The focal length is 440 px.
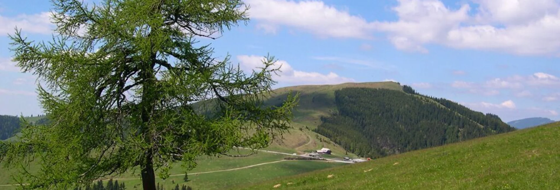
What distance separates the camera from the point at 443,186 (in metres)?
22.3

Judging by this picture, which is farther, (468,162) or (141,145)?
(468,162)

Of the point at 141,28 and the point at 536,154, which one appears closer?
the point at 141,28

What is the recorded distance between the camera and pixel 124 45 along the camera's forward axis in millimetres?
15898

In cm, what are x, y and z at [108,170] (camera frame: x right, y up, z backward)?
(-617, -269, -1587)

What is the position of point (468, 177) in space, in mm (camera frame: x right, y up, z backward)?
(9984, -4367, -23469)

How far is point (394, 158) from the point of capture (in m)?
43.3

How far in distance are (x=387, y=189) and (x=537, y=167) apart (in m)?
7.72

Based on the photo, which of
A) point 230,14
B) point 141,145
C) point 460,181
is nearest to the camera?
point 141,145

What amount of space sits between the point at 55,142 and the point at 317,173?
93.4 ft

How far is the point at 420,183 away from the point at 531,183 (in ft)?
18.7

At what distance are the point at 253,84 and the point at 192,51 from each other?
2.60 metres

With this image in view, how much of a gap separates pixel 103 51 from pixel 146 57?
1929 mm

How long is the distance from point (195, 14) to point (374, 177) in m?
18.7

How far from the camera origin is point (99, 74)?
15164 millimetres

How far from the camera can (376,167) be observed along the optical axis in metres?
37.4

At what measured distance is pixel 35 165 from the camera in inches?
625

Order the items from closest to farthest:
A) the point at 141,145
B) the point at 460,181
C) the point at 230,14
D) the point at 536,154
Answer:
the point at 141,145 → the point at 230,14 → the point at 460,181 → the point at 536,154

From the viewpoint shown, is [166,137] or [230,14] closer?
[166,137]

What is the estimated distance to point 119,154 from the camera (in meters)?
15.6

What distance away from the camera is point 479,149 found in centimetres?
3316

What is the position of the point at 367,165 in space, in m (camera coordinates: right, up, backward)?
(8.29, -6.64, -41.66)

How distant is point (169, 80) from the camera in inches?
588
